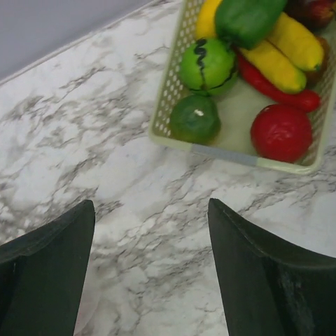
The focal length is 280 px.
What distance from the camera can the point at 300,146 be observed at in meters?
0.325

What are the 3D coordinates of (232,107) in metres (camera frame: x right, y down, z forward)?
(0.097, -0.092, 0.418)

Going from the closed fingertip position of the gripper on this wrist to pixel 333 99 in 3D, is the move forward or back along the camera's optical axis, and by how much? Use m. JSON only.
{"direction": "forward", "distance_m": 0.157}

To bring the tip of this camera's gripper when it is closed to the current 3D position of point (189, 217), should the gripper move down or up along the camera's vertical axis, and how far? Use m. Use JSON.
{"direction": "down", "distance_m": 0.055}

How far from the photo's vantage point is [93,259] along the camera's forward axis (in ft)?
1.501

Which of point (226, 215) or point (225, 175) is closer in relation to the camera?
point (226, 215)

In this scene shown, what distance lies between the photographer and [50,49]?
542 millimetres

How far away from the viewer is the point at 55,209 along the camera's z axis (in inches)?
19.40

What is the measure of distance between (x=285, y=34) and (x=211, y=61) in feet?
0.308

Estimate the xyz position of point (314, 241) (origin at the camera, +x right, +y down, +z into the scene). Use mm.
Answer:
(195, 98, 366)

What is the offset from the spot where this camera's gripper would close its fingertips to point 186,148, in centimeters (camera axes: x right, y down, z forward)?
(3.3, -4.6, 19.9)

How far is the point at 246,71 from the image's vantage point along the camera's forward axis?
0.393 meters

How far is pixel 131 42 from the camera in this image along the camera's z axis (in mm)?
492

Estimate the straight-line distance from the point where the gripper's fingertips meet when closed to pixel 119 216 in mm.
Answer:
319

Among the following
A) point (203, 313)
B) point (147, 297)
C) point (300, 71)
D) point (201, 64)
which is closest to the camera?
point (300, 71)

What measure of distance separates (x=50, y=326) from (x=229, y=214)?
7.8 centimetres

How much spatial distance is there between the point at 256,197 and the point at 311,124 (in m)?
0.122

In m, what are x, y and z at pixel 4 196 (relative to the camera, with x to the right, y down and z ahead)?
(-0.325, 0.057, 0.532)

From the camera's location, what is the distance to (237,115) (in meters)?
0.414

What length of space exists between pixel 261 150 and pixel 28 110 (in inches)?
17.80

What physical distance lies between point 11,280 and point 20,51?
22.81 inches

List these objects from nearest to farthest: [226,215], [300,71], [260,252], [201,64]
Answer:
1. [260,252]
2. [226,215]
3. [300,71]
4. [201,64]

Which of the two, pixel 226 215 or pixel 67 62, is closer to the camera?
pixel 226 215

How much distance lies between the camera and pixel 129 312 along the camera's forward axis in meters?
0.427

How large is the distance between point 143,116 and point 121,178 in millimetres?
111

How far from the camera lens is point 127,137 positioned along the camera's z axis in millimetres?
469

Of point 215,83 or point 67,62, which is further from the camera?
point 67,62
